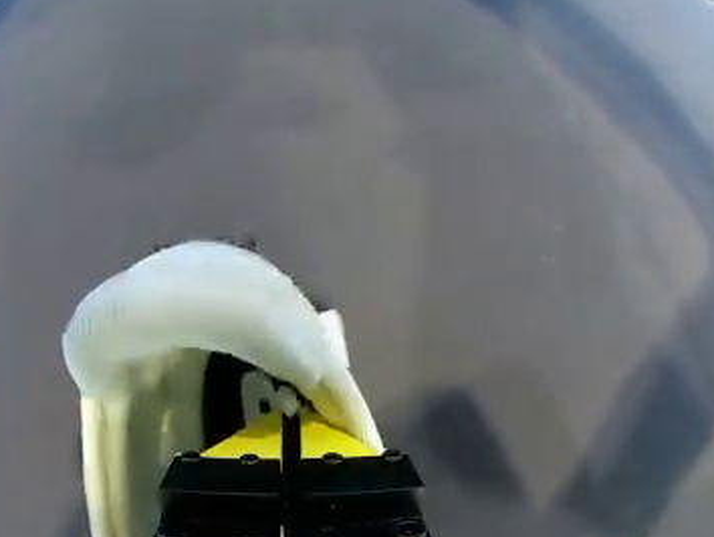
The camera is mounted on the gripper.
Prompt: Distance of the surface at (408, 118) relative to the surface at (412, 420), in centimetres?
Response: 15.1 centimetres

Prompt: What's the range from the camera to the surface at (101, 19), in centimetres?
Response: 19.9 centimetres

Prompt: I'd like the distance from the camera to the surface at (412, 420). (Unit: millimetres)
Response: 181 millimetres

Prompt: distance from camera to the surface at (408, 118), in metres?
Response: 0.217 metres

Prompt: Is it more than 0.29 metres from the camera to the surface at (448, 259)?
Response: No

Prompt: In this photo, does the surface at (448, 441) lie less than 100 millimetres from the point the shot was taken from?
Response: No

